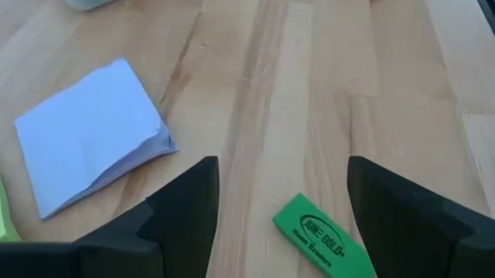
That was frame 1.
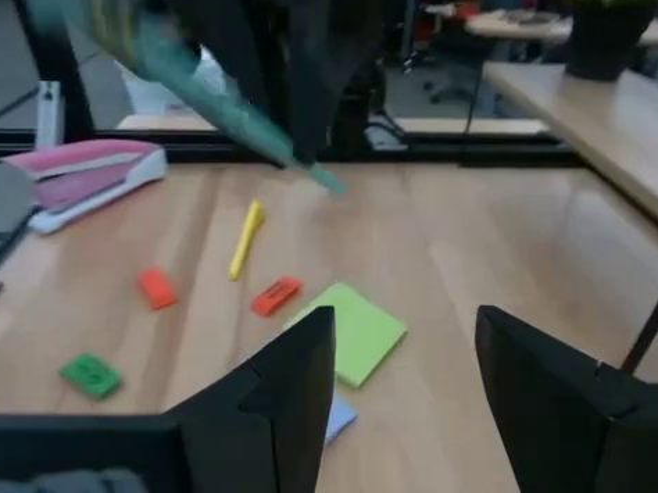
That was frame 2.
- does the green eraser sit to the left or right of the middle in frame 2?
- Left.
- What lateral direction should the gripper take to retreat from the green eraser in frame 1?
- Left.
